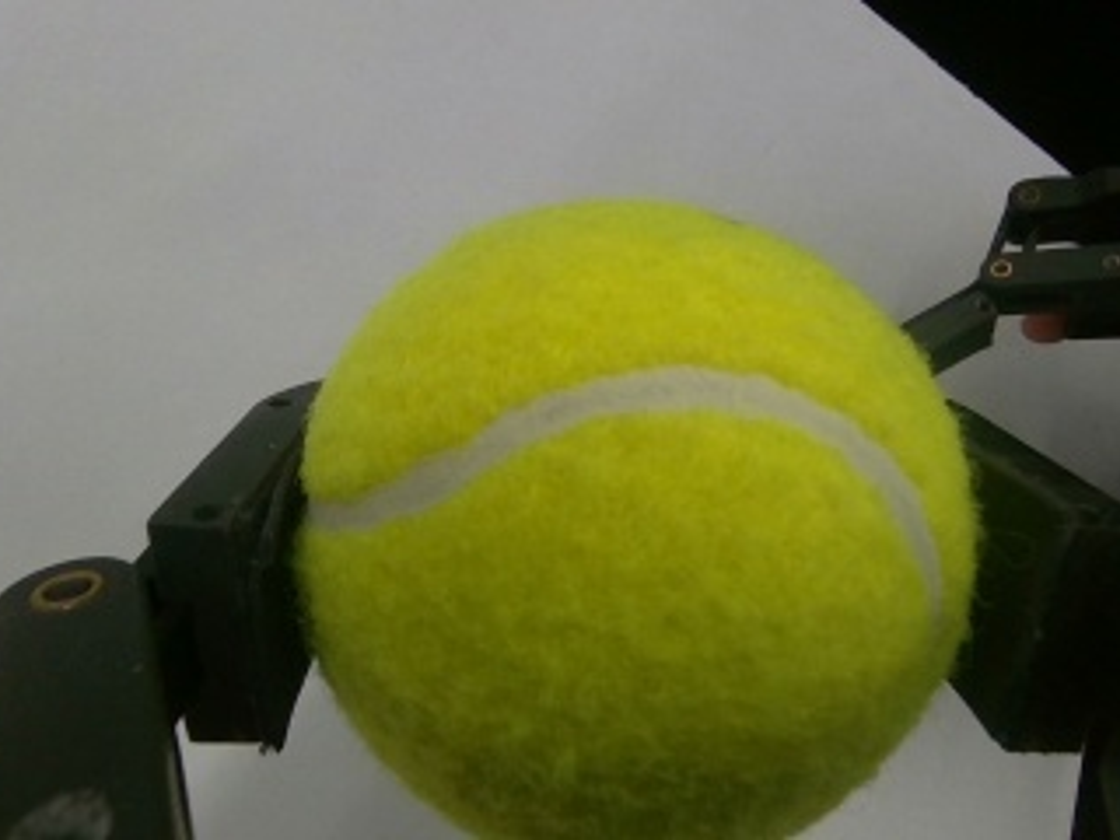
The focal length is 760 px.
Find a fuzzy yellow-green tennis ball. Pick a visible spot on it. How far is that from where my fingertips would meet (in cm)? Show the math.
Where the fingertips would meet: pixel (589, 434), depth: about 11.2 cm
Fuzzy yellow-green tennis ball: pixel (638, 540), depth: about 5.8 cm
Ahead = object depth - fingertip depth = 5.8 - 11.2 = -5.4 cm
Right of the fingertips: about -0.1 cm
Down from the fingertips: about 0.7 cm
Distance = sqrt(ahead^2 + right^2 + down^2) = sqrt((-5.4)^2 + (-0.1)^2 + 0.7^2) = 5.4 cm
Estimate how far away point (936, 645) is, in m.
0.066
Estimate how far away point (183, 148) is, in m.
0.206
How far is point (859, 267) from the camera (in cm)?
28.2
